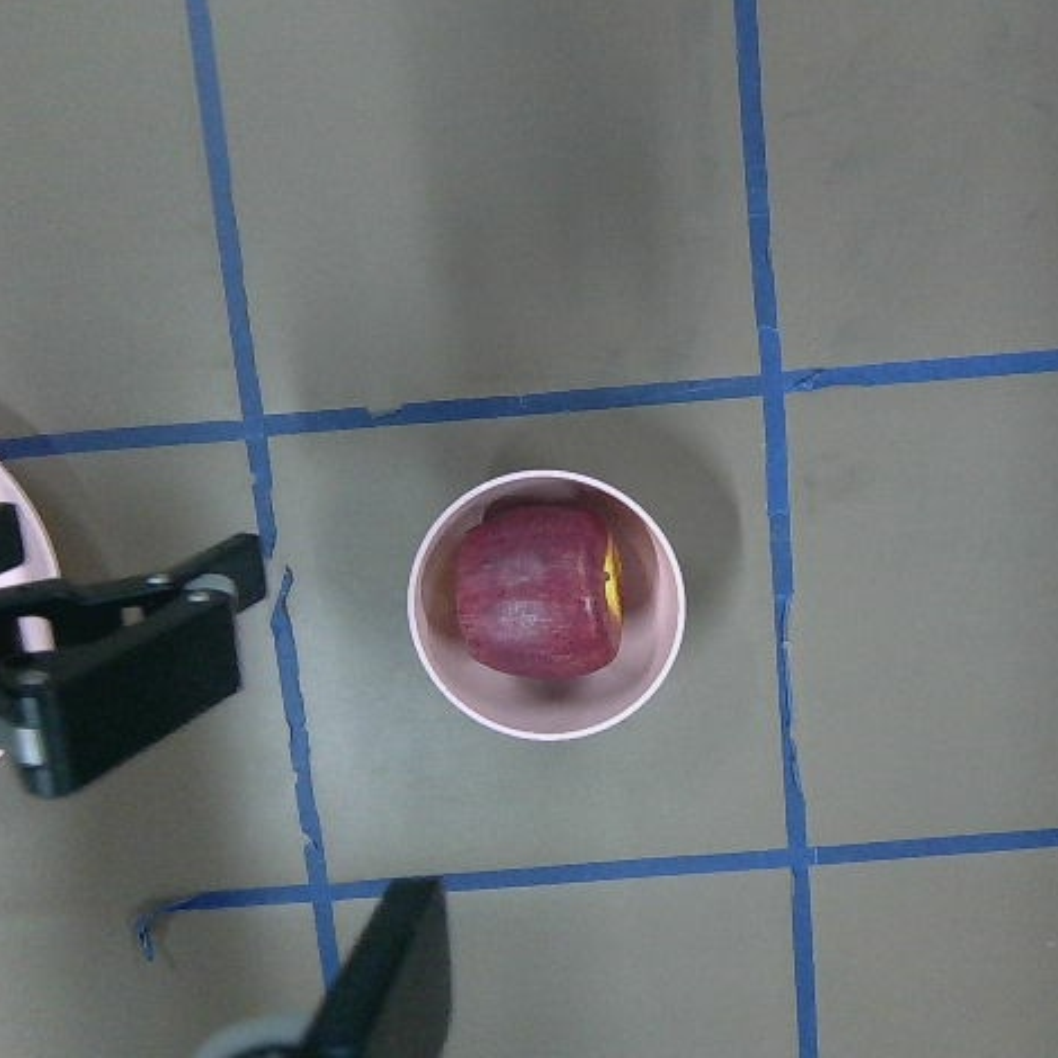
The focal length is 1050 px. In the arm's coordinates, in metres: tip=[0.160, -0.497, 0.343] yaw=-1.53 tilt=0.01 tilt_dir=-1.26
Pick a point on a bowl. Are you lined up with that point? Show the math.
Bowl: at (550, 710)
Spot straight below the gripper: (709, 568)
Error right in the picture: about -0.074 m
Error up in the picture: about -0.057 m
Picture right, in the arm's axes = (cos(yaw), sin(yaw)) = (cos(-1.53), sin(-1.53)) = (0.041, -0.999)
Picture up, in the arm's axes = (-sin(yaw), cos(yaw)) = (0.999, 0.041)
Move = error right * picture right + error up * picture up = -0.074 * (0.041, -0.999) + (-0.057) * (0.999, 0.041) = (-0.060, 0.072) m
Target = tip + move = (0.160, -0.497) + (-0.060, 0.072) = (0.100, -0.425) m
Length of the move = sqrt((-0.060)^2 + 0.072^2) = 0.094 m
Lined up (within 0.02 m)? 0.094 >= 0.02, so no
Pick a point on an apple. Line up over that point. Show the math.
Apple: at (539, 602)
Spot straight below the gripper: (709, 568)
Error right in the picture: about -0.073 m
Error up in the picture: about -0.002 m
Picture right, in the arm's axes = (cos(yaw), sin(yaw)) = (cos(-1.53), sin(-1.53)) = (0.041, -0.999)
Picture up, in the arm's axes = (-sin(yaw), cos(yaw)) = (0.999, 0.041)
Move = error right * picture right + error up * picture up = -0.073 * (0.041, -0.999) + (-0.002) * (0.999, 0.041) = (-0.005, 0.073) m
Target = tip + move = (0.160, -0.497) + (-0.005, 0.073) = (0.155, -0.424) m
Length of the move = sqrt((-0.005)^2 + 0.073^2) = 0.073 m
Lined up to begin with (within 0.02 m)? 0.073 >= 0.02, so no
